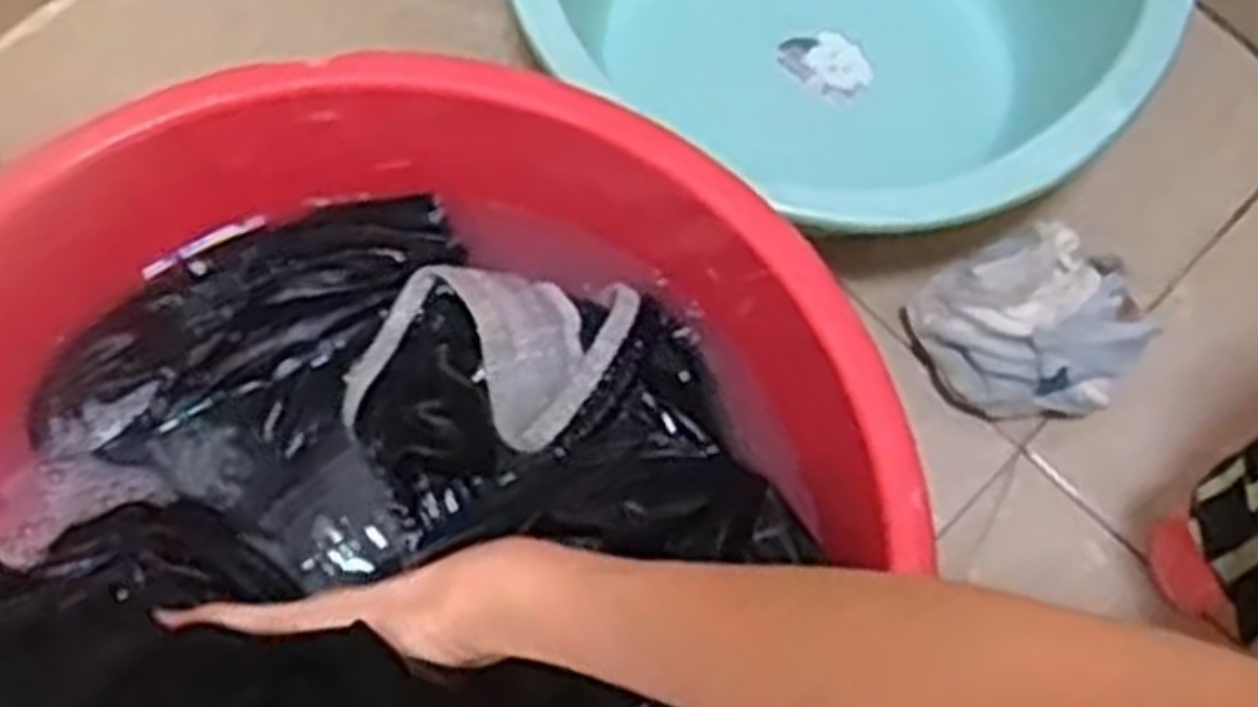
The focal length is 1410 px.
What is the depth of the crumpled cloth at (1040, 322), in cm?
80.7
